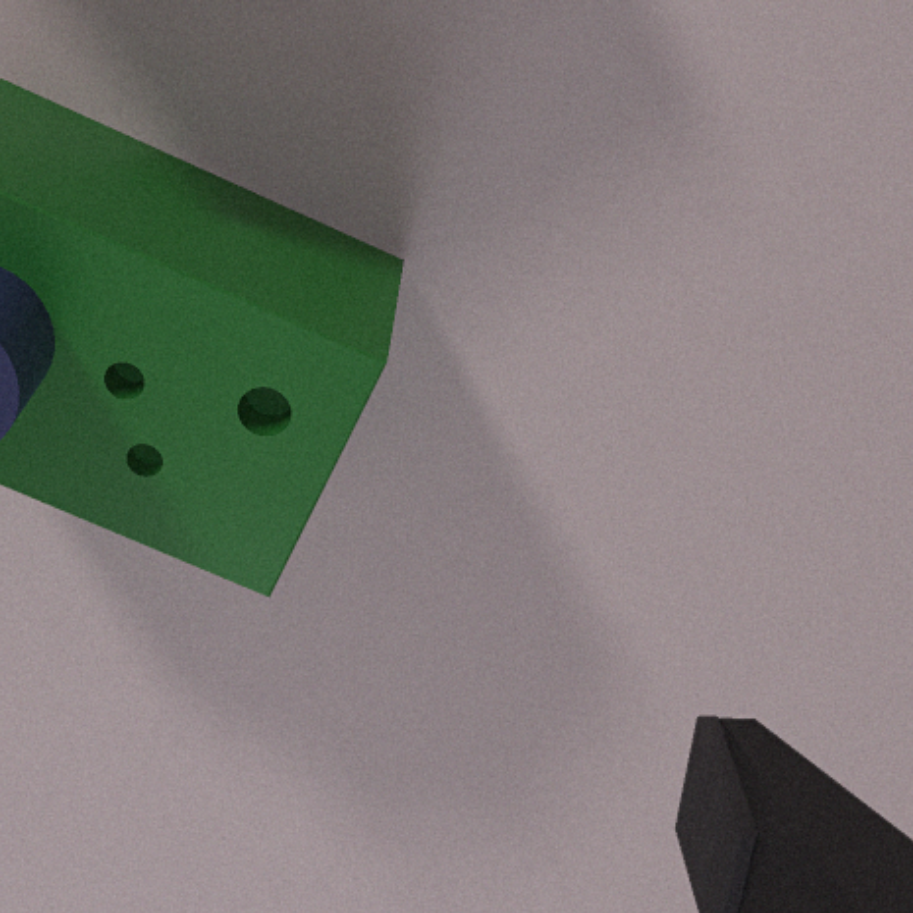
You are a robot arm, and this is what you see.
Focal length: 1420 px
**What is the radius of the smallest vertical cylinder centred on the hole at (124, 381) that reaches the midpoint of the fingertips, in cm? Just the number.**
4.4

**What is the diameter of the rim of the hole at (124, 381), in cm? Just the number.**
0.7

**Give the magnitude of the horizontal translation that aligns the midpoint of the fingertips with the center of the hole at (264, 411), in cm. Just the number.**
2.2

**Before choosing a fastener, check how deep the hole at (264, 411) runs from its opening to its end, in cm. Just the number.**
0.8

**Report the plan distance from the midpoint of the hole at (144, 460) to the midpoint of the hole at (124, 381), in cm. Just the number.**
1.5

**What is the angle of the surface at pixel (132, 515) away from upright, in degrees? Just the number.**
90

